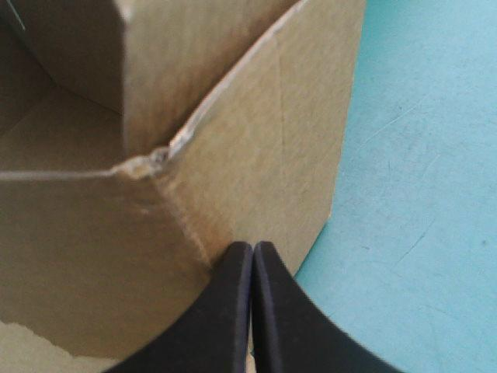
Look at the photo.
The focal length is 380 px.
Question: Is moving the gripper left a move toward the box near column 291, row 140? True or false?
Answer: False.

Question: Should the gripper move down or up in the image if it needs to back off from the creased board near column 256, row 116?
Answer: Down.

